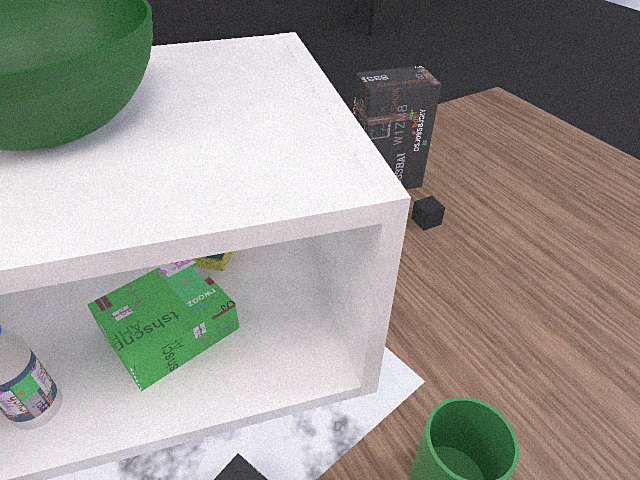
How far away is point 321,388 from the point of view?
1.492 feet

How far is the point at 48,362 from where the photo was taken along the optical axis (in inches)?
18.65

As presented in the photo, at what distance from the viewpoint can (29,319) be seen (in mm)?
513

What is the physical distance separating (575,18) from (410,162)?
13.380 feet

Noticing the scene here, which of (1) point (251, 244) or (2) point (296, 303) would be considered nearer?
(1) point (251, 244)

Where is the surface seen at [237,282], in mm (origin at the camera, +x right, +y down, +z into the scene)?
(-98, 50, 555)

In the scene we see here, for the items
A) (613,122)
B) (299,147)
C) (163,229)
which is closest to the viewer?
(163,229)

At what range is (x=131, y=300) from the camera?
478 mm

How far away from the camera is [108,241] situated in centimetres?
27.3

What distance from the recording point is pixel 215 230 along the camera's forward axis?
0.281m

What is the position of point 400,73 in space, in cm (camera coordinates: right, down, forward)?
(11.0, -22.7, 63.8)

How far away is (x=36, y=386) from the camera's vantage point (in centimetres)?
40.2

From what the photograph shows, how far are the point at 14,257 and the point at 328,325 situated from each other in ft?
1.041

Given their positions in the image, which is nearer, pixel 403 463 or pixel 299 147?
pixel 299 147

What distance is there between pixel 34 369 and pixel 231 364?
0.562 ft

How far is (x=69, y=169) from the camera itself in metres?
0.326

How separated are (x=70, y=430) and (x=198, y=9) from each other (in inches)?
121.86
